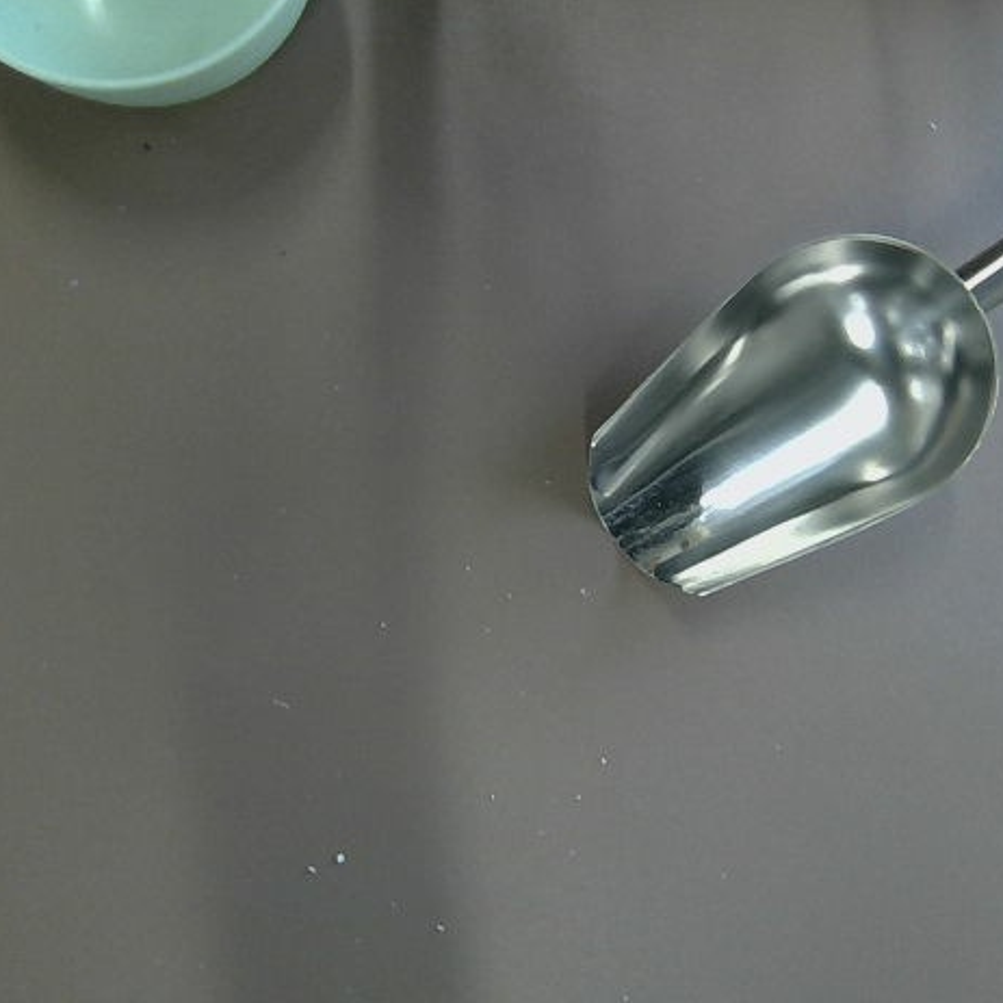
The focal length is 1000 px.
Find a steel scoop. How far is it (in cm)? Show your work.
Pixel: (798, 408)
Opposite edges: (829, 239), (984, 425)
Size in the image = sqrt((984 - 829)**2 + (425 - 239)**2) = 242 px
Real size ~ 8.5 cm
Depth = focal length * real size / size in the image = 1000 * 8.5 / 242 = 35.1 cm
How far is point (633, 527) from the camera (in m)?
0.368
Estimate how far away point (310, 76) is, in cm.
38.0
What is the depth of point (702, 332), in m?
0.359
